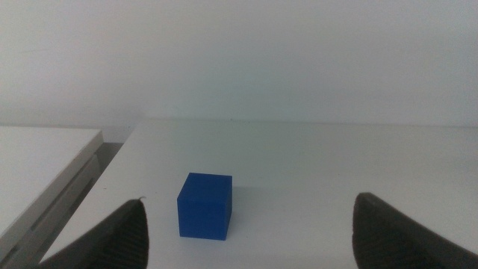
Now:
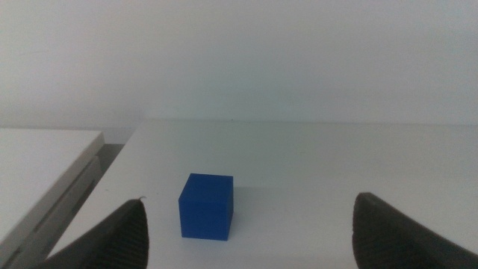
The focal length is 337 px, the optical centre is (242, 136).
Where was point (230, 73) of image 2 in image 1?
[230, 72]
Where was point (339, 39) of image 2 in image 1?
[340, 39]
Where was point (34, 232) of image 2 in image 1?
[31, 230]
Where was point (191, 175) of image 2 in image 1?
[190, 174]
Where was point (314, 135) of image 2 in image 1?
[314, 135]
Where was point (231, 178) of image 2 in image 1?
[230, 177]
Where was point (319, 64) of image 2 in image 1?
[319, 64]
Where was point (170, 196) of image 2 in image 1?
[169, 195]
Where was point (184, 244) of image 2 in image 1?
[183, 244]
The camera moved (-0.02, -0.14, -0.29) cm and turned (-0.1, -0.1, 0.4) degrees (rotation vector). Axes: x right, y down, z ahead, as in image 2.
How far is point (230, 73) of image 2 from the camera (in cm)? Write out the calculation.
Match in image 1: (230, 72)
Lens distortion: small
With the camera's turn undone = (230, 72) rotated by (0.1, 0.1, -0.4) degrees = (230, 71)
Disparity in y = 71 − 73 = -2 px, too small to triangulate
Depth by eye ≈ 60.9 cm
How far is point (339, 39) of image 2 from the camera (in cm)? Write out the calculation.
Match in image 1: (340, 39)
Lens distortion: small
With the camera's turn undone = (340, 39) rotated by (0.1, 0.1, -0.4) degrees = (340, 38)
Disparity in x = 340 − 339 = 1 px, too small to triangulate
Depth by eye ≈ 57.3 cm
